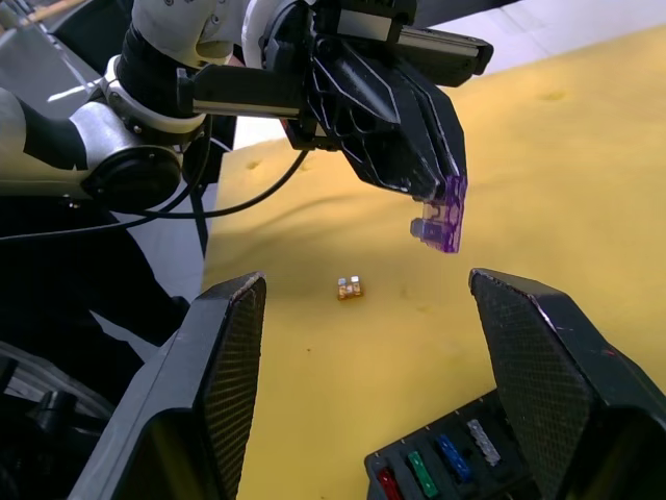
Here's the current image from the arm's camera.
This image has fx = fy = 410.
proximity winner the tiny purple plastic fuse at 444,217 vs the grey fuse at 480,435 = tiny purple plastic fuse
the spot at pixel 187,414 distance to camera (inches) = 2.3
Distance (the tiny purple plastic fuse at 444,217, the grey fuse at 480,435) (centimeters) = 13.2
